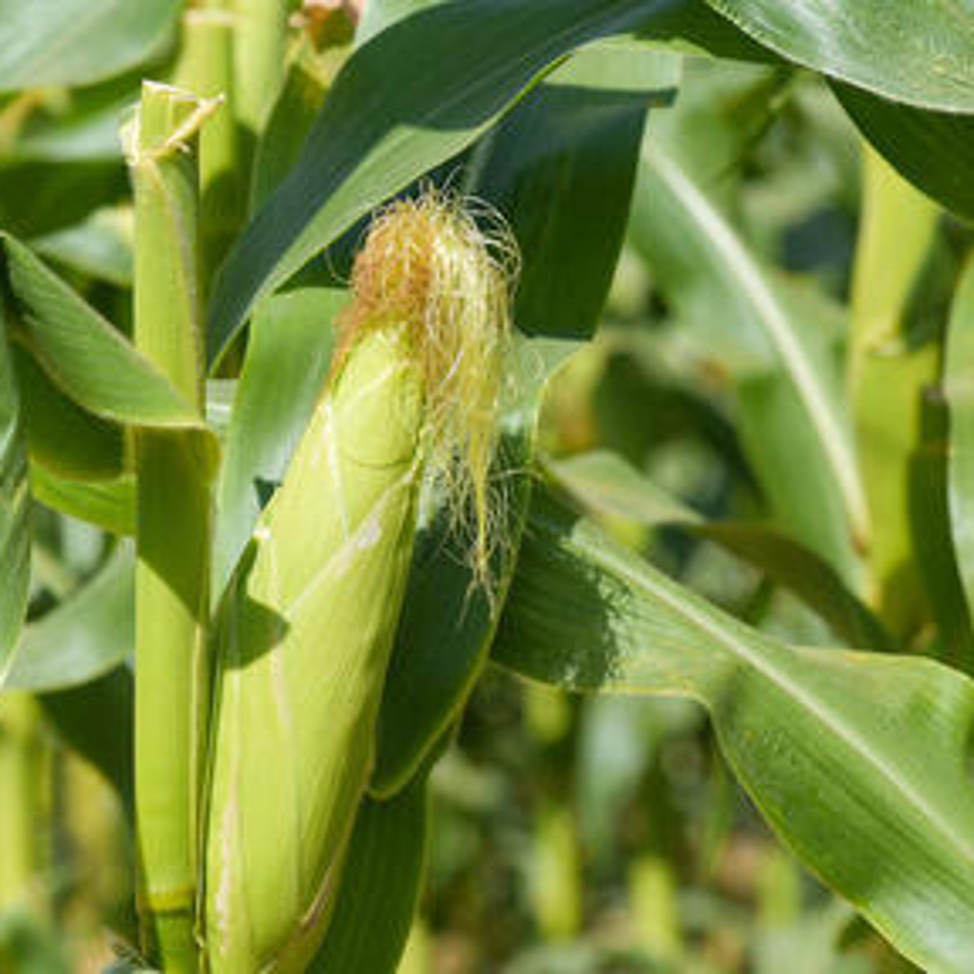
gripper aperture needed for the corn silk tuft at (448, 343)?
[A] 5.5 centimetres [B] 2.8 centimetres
[A] 5.5 centimetres

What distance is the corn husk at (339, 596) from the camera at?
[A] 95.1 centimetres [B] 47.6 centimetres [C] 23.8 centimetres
[A] 95.1 centimetres

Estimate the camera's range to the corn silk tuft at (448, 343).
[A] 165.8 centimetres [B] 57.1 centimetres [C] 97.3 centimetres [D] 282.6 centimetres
[C] 97.3 centimetres

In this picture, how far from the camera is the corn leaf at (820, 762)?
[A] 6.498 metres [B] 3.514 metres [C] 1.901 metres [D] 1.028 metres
[D] 1.028 metres

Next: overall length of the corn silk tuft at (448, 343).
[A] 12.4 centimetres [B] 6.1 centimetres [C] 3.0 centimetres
[A] 12.4 centimetres

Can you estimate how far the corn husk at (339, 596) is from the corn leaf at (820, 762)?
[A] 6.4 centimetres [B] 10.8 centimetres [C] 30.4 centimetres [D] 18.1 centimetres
[D] 18.1 centimetres

